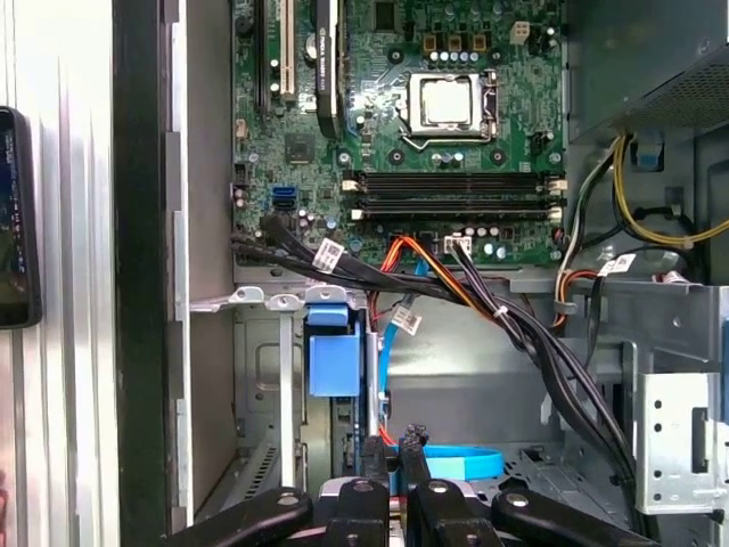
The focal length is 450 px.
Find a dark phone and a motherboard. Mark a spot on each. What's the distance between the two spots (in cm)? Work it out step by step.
Dark phone: pixel (21, 308), depth ≈ 33.7 cm
Motherboard: pixel (393, 119), depth ≈ 33.2 cm
Difference across the image ≈ 31.4 cm
Depth difference = 33.7 - 33.2 = 0.5 cm
Straight-line distance = √(difference across the image² + depth difference²) = √(31.4² + 0.5²) = 31.4 cm
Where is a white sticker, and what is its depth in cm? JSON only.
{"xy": [330, 251], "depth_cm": 26.0}
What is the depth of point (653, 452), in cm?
19.0
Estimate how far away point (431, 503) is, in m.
0.103
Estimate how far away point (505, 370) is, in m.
0.354
